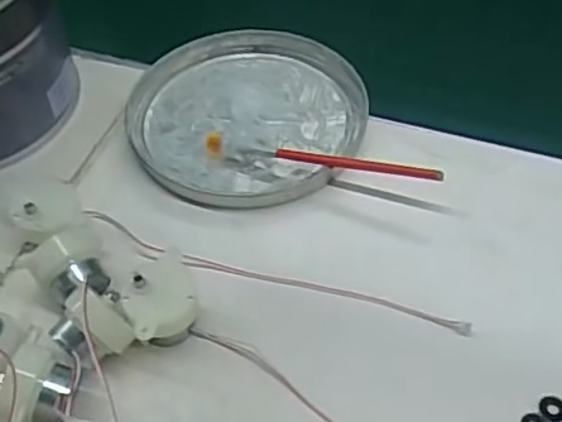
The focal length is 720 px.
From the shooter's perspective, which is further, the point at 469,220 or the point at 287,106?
the point at 287,106

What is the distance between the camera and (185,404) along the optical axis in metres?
0.290

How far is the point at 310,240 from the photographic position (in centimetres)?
34.2

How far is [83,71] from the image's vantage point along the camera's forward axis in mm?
434

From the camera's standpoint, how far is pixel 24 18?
0.354 m

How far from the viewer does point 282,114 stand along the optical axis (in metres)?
0.407

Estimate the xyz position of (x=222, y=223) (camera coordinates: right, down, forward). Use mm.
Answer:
(-29, 6, 352)

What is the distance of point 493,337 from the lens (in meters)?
0.310

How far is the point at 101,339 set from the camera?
11.62 inches

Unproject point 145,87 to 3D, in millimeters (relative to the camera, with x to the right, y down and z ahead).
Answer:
(-78, -71, 414)

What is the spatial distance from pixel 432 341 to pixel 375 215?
6.9 centimetres

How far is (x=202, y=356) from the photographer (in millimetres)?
307

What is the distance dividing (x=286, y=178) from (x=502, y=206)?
10.7 centimetres

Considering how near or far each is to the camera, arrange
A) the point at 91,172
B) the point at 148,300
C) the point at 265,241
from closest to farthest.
1. the point at 148,300
2. the point at 265,241
3. the point at 91,172

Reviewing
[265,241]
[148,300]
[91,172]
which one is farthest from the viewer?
[91,172]

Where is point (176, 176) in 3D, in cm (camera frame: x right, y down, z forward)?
(-5.5, -1.8, 37.7)

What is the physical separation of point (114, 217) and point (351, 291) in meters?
0.123

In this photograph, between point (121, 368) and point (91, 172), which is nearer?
point (121, 368)

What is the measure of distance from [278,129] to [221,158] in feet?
0.125

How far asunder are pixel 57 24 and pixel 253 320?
0.651 ft

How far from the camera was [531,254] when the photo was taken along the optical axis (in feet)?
1.081

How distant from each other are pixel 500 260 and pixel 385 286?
5.3 cm

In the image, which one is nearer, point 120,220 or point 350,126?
point 120,220
